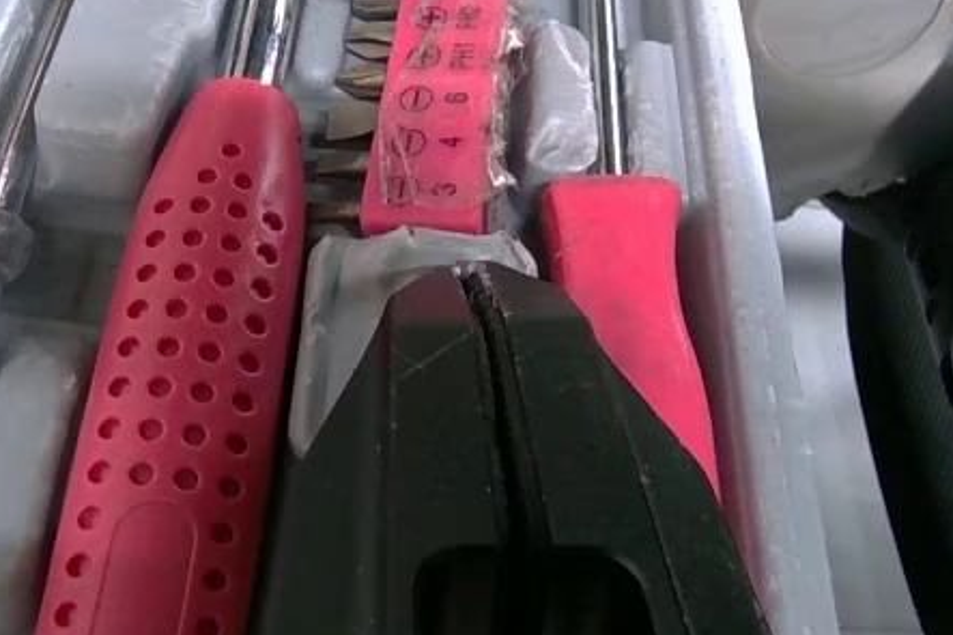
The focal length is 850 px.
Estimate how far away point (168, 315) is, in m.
0.097
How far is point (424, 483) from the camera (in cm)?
6.0
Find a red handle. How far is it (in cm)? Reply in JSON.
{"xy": [155, 552], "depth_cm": 8.4}
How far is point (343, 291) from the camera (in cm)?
10.5
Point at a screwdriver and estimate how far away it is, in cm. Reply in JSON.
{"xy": [609, 224], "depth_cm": 11.2}
